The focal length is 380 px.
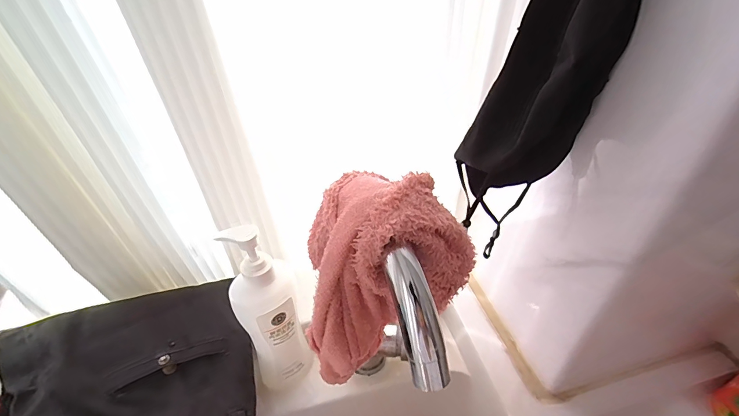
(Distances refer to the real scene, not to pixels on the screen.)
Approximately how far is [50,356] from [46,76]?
280 mm

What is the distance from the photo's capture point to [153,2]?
28.7 cm

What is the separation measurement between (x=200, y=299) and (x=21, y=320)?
310mm

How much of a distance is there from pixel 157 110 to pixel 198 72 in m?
0.063

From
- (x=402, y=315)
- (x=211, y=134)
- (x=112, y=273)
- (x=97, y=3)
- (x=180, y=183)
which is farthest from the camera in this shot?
(x=112, y=273)

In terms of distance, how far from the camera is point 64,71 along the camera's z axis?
30.3 cm

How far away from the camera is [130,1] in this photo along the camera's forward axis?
0.287m

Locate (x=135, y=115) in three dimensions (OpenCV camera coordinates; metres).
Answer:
(-0.218, -0.086, 0.350)

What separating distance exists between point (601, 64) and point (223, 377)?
0.437m

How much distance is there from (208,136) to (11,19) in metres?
0.156

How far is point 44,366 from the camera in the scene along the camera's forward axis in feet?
1.276

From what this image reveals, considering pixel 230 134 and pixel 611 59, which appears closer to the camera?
pixel 611 59

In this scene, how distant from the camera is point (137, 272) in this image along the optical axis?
484mm

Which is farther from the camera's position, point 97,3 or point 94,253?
point 94,253

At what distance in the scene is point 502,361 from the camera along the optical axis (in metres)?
0.435

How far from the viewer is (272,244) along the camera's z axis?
504mm

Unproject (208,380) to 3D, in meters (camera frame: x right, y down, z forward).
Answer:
(-0.168, 0.181, 0.392)

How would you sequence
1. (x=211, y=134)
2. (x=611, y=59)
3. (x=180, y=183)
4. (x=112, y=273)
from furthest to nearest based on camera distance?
(x=112, y=273) → (x=180, y=183) → (x=211, y=134) → (x=611, y=59)

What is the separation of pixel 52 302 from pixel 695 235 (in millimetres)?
754

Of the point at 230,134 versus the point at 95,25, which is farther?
the point at 230,134

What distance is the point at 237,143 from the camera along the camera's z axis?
38.8cm

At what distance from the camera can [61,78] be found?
304mm

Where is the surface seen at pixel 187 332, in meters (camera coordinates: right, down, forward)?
(-0.201, 0.137, 0.414)
